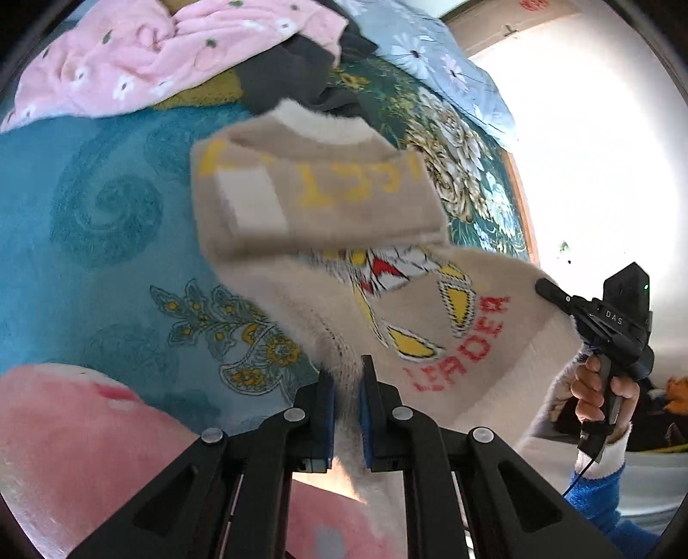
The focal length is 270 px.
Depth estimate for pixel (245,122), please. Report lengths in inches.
Approximately 8.8 inches
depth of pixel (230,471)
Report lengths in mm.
Approximately 62 millimeters
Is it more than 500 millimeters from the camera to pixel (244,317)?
Nope
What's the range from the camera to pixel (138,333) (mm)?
Approximately 182 millimeters
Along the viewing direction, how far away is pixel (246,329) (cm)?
Approximately 24.1 centimeters
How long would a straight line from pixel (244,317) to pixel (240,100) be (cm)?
Approximately 26.6 centimeters
